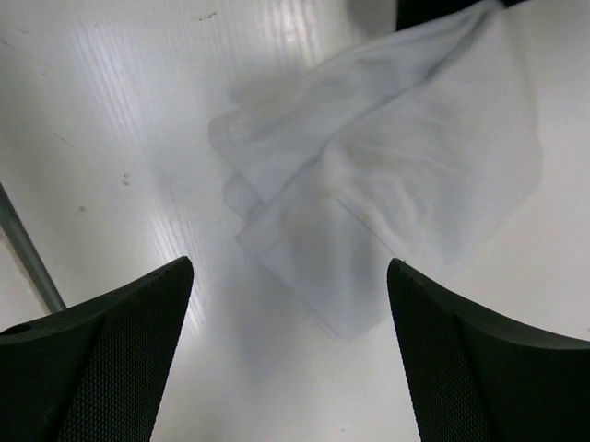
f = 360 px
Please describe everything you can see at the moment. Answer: A crumpled white cloth lies on a pale, flat surface with a few small dark marks. My two dark, textured gripper fingers reach in from the bottom corners. There is also a dark shape at the top edge and a thin dark strip or edge along the left side.
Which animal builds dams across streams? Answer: Beavers build dams across streams using branches and mud.
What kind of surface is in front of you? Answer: A pale, smooth, flat surface
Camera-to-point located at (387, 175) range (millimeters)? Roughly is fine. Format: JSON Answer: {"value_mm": 259}
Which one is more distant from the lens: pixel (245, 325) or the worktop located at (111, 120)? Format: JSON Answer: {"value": "pixel (245, 325)"}
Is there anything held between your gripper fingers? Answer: No, nothing
